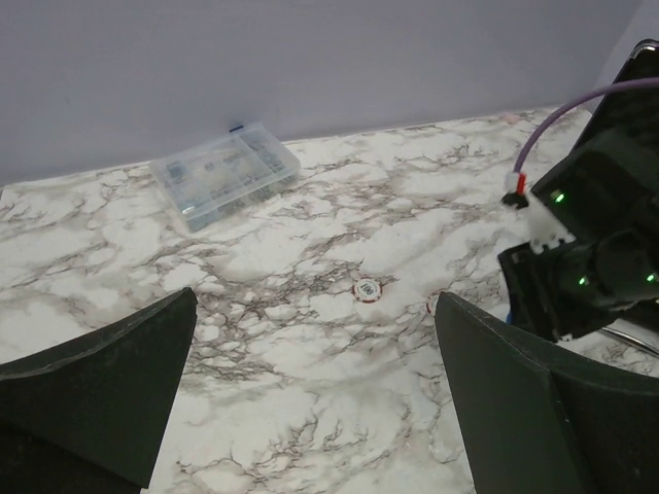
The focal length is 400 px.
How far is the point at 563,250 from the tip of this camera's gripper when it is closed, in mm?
309

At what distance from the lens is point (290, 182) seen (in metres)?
0.668

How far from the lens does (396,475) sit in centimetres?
40.7

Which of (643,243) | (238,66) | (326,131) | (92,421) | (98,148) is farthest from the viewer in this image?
(326,131)

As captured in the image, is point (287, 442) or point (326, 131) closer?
point (287, 442)

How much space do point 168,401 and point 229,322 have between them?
388mm

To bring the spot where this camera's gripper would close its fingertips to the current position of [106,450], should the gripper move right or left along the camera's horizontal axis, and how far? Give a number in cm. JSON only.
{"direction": "left", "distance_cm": 4.6}

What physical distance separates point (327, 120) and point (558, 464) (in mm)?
716

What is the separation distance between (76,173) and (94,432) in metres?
0.708

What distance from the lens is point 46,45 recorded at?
518 millimetres

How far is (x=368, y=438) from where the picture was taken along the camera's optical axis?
42.8cm

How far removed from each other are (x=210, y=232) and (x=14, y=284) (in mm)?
260

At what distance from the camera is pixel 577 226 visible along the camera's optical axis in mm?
295

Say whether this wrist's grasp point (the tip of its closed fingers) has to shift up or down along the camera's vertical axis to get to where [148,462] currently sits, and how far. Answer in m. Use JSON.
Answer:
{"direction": "down", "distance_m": 0.041}

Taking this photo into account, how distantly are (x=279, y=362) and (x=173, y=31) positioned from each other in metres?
0.465

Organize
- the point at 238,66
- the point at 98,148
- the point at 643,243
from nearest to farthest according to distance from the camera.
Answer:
the point at 643,243
the point at 238,66
the point at 98,148

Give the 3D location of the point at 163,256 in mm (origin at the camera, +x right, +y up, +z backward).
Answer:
(-237, -7, -565)

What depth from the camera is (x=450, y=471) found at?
1.348 feet

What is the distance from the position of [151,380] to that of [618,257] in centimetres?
31.4

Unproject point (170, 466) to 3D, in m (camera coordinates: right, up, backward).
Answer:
(-0.163, -0.217, -0.403)

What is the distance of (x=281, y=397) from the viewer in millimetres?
451

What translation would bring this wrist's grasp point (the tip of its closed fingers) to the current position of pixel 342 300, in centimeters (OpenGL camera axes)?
(2.0, -4.5, -38.5)

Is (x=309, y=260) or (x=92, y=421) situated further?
(x=309, y=260)

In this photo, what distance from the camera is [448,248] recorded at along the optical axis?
23.39 inches

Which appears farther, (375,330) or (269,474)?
(375,330)

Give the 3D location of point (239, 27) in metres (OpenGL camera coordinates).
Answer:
(-0.131, 0.317, -0.564)

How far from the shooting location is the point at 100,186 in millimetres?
646
